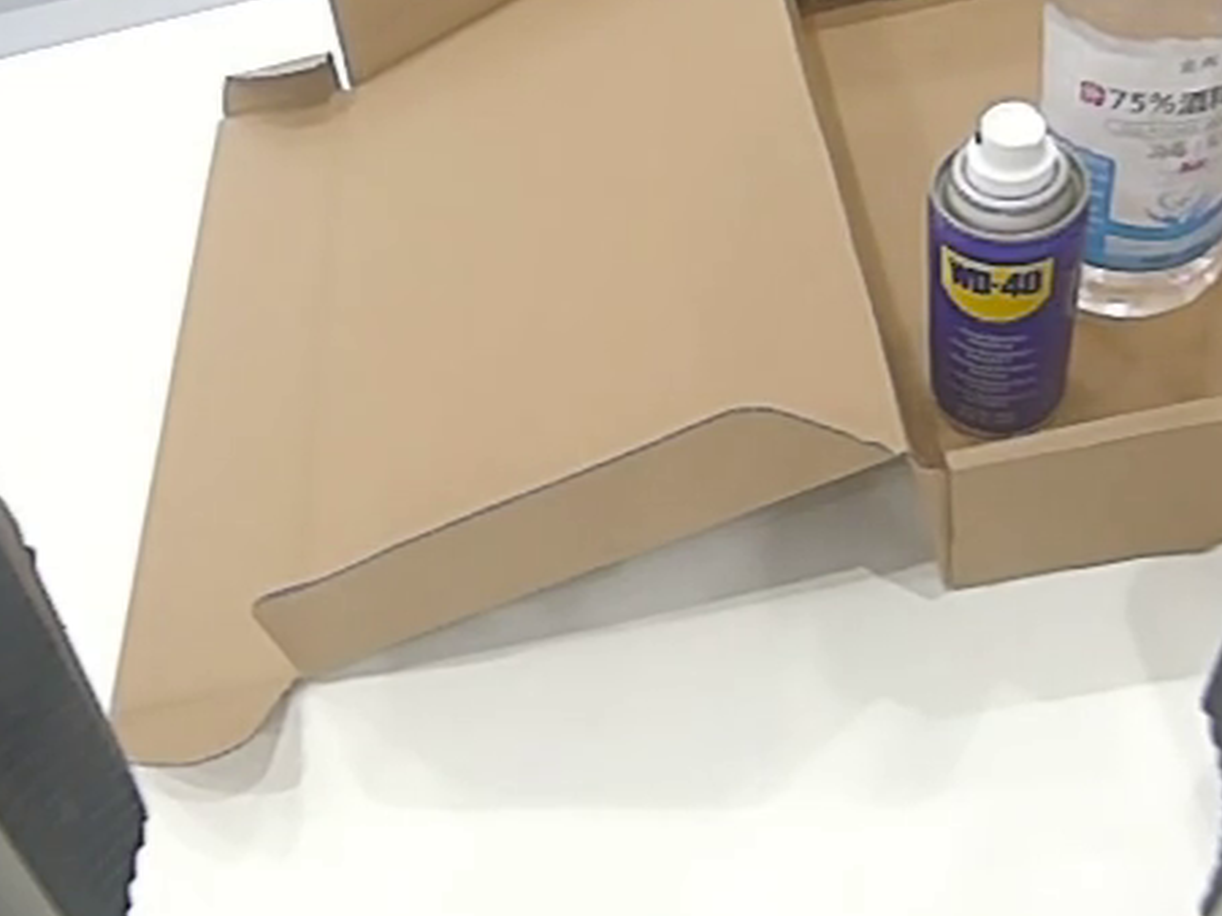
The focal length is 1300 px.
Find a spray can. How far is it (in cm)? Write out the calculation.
Position in the image: (1003, 215)
Endpoints: (930, 266), (1079, 266)
Span in pixels = 1079 − 930 = 149 px
Real span ≈ 4.1 cm
Depth = focal length × real span / span in pixels = 1300 × 4.1 / 149 = 35.8 cm
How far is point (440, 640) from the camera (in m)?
0.419
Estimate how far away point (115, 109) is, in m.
0.646
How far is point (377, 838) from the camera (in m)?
0.381
